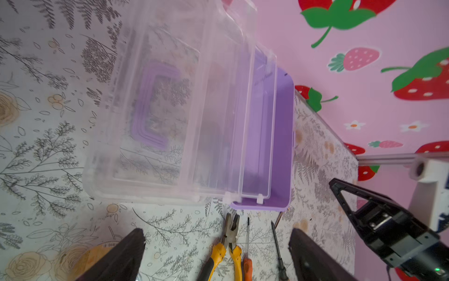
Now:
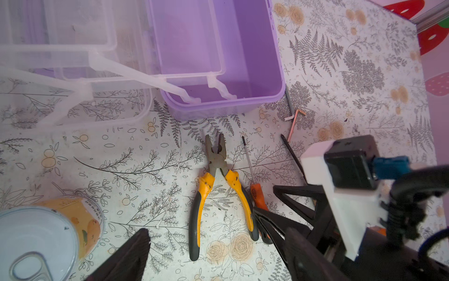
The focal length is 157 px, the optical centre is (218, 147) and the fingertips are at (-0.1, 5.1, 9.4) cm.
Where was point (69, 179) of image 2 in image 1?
[122, 226]
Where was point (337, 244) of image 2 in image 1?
out of view
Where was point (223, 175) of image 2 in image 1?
[231, 248]
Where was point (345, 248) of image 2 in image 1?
out of view
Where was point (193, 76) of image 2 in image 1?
[253, 197]
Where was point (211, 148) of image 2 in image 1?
[230, 225]
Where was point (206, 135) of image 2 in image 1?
[228, 213]
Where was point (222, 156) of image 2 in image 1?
[235, 233]
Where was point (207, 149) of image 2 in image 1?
[226, 224]
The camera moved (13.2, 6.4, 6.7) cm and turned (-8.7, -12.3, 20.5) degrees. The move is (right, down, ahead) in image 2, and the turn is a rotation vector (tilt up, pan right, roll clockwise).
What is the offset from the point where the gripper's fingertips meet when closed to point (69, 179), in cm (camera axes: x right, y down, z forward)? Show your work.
In image 1: (122, 226)
Lens distortion: small
With the camera's turn undone = (122, 226) rotated by (8.7, 12.3, -20.5) degrees = (192, 212)
Shift in x = 192 − 69 = 123 px
Pixels from centre = 192 − 218 = -26 px
Depth = (focal length × move right − pixels from centre × move ahead) / shift = (157 × 13.2 − (-26) × 6.7) / 123 = (2072.4 − (-174.2)) / 123 = 2246.6 / 123 = 18.3 cm
Right of the camera ≈ -17.4 cm
Down from the camera ≈ 3.4 cm
From the fingertips = (right, down, depth) − fingertips = (-17.4, 3.4, 18.3) − (-0.1, 5.1, 9.4) = (-17.3, -1.7, 8.9) cm
Between the fingers? no
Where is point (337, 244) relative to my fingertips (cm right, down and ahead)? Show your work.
In image 1: out of view, so can't triangulate
Estimated depth ≈ 14.0 cm
Right of the camera ≈ 10.7 cm
Down from the camera ≈ 8.1 cm
From the fingertips = (right, down, depth) − fingertips = (10.7, 8.1, 14.0) − (-0.1, 5.1, 9.4) = (10.8, 3.0, 4.6) cm
Between the fingers? no
